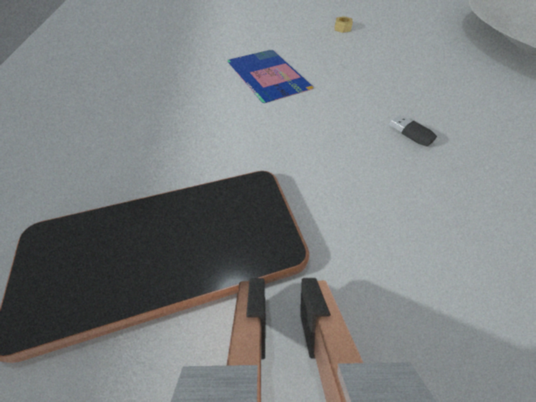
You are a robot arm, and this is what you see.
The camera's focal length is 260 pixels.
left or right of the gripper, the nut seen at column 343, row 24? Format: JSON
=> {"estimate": "right"}
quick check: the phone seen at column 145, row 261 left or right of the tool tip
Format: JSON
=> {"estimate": "left"}
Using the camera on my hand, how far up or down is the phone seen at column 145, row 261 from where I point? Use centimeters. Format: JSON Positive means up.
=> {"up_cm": 1.2}
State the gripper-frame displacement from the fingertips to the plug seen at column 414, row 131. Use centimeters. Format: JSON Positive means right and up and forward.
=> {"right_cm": 10.4, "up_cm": 7.8, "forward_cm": 8.9}
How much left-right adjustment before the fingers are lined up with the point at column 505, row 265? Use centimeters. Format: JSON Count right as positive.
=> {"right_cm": 12.2}
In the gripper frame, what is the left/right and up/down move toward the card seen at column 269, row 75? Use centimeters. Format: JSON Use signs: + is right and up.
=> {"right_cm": -0.1, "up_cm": 13.2}
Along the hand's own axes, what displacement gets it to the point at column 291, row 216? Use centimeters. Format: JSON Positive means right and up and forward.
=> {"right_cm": 0.7, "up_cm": 2.9, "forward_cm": 3.4}
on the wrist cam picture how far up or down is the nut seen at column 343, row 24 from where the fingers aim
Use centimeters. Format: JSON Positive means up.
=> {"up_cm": 20.3}
